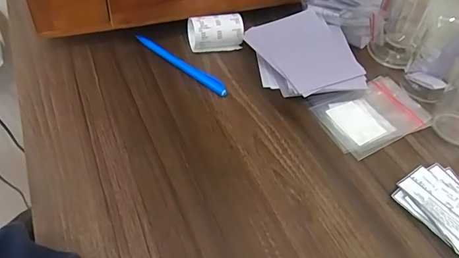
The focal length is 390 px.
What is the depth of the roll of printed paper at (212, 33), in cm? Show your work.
Edge pixels: (187, 36), (244, 30)
True size ≈ 6.5 cm
Size in pixels = √((244 - 187)² + (36 - 30)²) = 57 px
Distance from the camera = focal length × true size / size in pixels = 390 × 6.5 / 57 = 44.5 cm
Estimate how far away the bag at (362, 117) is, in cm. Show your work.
Edge pixels: (308, 98), (430, 124)
True size ≈ 12.5 cm
Size in pixels = √((430 - 308)² + (124 - 98)²) = 125 px
Distance from the camera = focal length × true size / size in pixels = 390 × 12.5 / 125 = 39.0 cm
